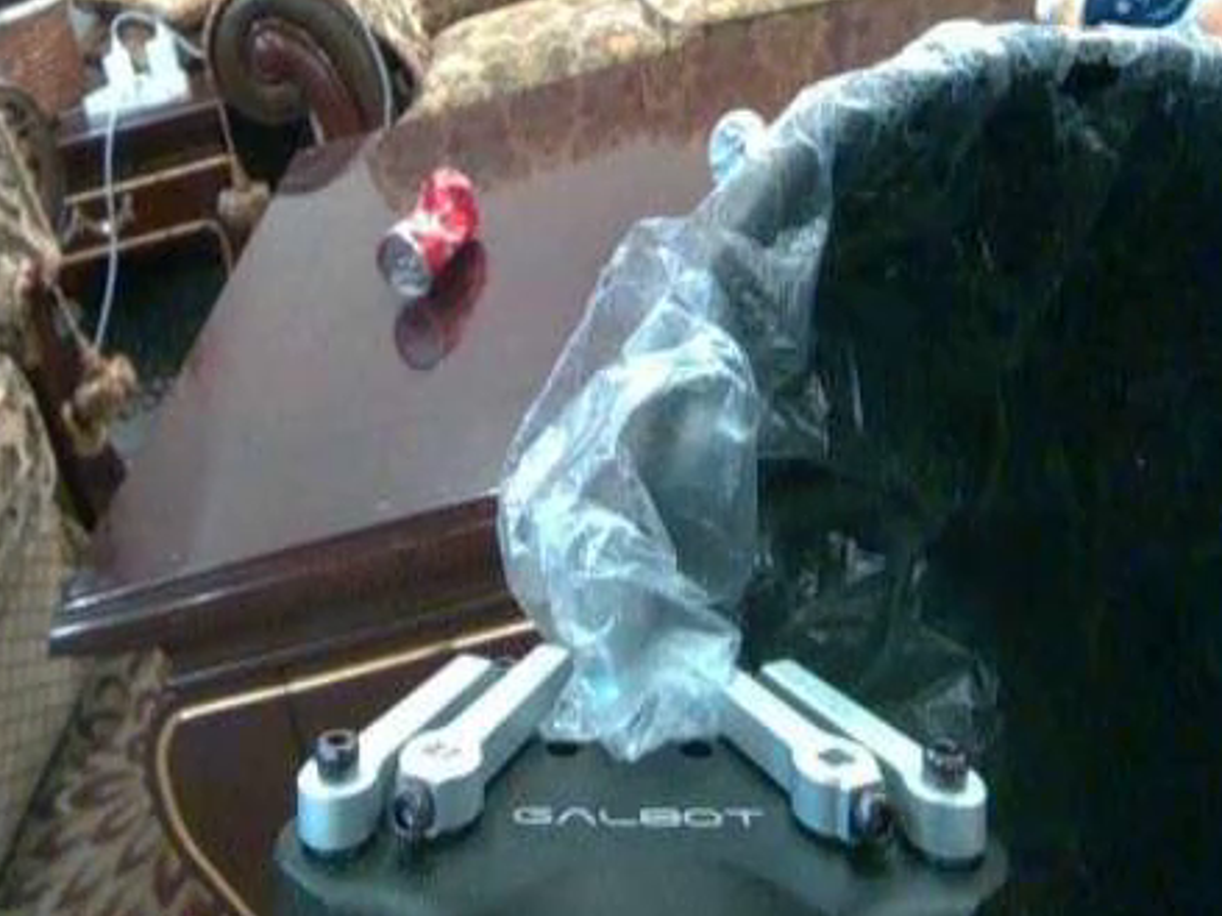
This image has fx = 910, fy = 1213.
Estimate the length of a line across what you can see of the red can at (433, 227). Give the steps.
Physical size ~ 12.4 cm
Opposite edges: (387, 279), (472, 183)
Size in pixels = sqrt((472 - 387)**2 + (279 - 183)**2) = 128 px
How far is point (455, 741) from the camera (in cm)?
12.8
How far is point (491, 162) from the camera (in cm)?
106.7
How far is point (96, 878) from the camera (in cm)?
107.8
